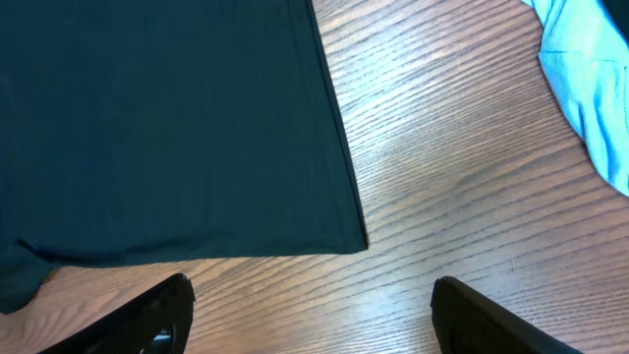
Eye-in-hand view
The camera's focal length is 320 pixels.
(1) How far apart are the fingertips and the black garment at 175,161 in inches? Roughly is fine. Number only.
Solution: 11
(2) Is the cloth at 584,53 to the gripper's left or to its right?
Solution: right
(3) Along the gripper's forward direction, how far do the fingertips have left to the cloth at 584,53 in inches? Roughly is fine. Number only.
Solution: 6
(4) Gripper vs the cloth at 584,53 in the camera picture: move up or move down to point straight at it?
Solution: up
